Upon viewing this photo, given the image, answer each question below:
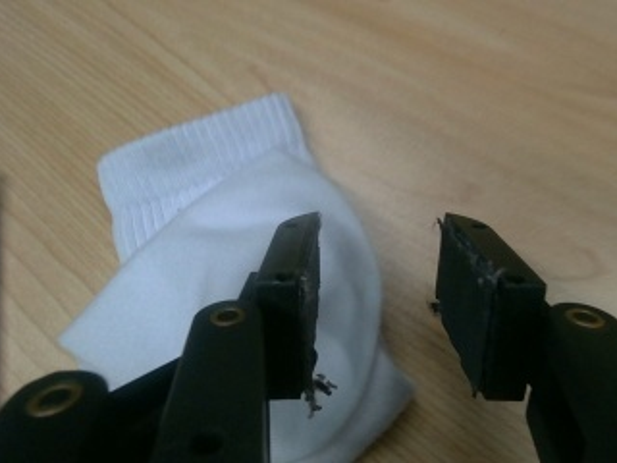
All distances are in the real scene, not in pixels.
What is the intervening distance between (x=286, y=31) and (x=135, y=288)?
11.6 cm

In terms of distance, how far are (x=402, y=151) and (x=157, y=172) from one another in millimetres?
81

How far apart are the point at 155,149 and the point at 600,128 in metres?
0.15

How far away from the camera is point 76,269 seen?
14.6 centimetres

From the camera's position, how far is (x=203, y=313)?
0.234 feet

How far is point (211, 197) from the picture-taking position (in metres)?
0.13

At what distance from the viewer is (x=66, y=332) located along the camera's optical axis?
0.12 m

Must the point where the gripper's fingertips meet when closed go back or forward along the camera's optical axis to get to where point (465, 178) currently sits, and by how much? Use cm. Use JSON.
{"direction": "forward", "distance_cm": 2.2}

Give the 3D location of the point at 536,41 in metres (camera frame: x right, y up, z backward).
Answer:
(0.085, 0.071, -0.149)

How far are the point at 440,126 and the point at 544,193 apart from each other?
0.04 metres

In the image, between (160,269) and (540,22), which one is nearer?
(160,269)

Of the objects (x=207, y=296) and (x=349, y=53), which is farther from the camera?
(x=349, y=53)

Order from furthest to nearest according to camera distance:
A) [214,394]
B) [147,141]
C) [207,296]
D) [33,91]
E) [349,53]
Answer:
[33,91] > [349,53] > [147,141] > [207,296] > [214,394]

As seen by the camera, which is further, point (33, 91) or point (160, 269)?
point (33, 91)

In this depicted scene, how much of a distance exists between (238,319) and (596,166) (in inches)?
4.87

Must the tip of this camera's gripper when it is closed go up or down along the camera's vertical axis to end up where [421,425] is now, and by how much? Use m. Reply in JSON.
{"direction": "down", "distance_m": 0.045}

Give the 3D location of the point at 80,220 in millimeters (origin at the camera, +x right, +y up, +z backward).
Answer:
(-80, 4, -154)

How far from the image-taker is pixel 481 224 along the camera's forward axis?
8.8 cm

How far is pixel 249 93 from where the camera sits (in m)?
0.16

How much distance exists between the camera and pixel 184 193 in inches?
5.40

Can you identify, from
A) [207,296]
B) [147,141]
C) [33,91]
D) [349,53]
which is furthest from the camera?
[33,91]

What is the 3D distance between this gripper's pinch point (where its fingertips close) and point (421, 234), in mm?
26

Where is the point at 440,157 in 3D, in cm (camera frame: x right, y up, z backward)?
(4.5, 2.5, -13.8)

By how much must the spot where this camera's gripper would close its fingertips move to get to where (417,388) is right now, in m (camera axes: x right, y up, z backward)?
(0.013, -0.037, -0.002)

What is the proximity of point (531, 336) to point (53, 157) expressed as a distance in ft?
0.57

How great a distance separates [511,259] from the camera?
74 millimetres

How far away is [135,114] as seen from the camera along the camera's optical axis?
16.8cm
